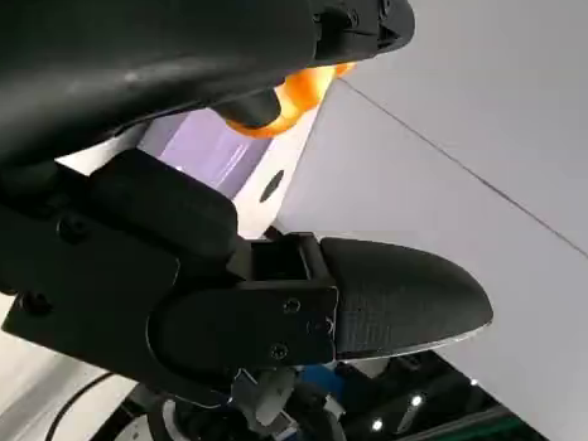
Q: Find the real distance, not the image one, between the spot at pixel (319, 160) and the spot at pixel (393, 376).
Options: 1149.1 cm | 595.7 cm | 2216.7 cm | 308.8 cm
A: 308.8 cm
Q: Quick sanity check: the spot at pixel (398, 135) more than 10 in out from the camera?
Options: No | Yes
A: Yes
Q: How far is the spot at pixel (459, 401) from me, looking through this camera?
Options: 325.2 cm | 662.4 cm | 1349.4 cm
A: 325.2 cm
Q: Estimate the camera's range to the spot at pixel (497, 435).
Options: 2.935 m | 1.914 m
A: 2.935 m
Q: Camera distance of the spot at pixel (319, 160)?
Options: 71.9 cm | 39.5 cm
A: 71.9 cm
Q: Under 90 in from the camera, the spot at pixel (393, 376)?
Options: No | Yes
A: No
